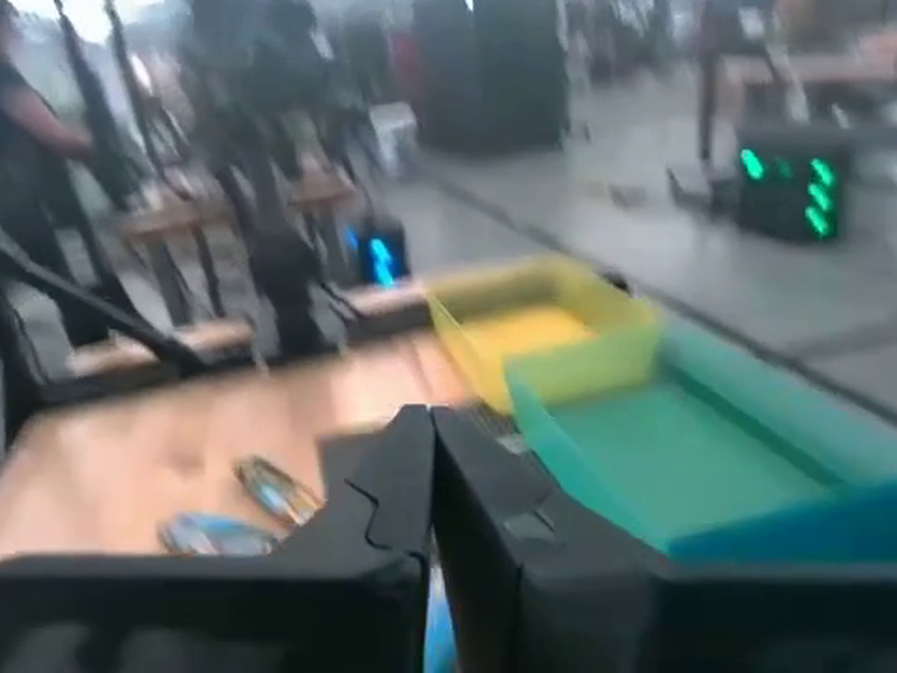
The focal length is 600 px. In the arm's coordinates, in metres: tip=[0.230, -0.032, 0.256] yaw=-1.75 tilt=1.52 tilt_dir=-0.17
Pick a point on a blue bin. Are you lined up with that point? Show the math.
Blue bin: at (894, 522)
Going straight down, the gripper lands: below the picture
Offset right in the picture ~ 0.262 m
Offset up in the picture ~ 0.186 m
Picture right, in the arm's axes = (cos(yaw), sin(yaw)) = (cos(-1.75), sin(-1.75)) = (-0.178, -0.984)
Picture up, in the arm's axes = (-sin(yaw), cos(yaw)) = (0.984, -0.178)
Move = offset right * picture right + offset up * picture up = 0.262 * (-0.178, -0.984) + 0.186 * (0.984, -0.178) = (0.136, -0.291) m
Target = tip + move = (0.230, -0.032) + (0.136, -0.291) = (0.366, -0.323) m
Distance to move = sqrt(0.136**2 + (-0.291)**2) = 0.321 m
Lined up (within 0.02 m)? 0.321 >= 0.02, so no
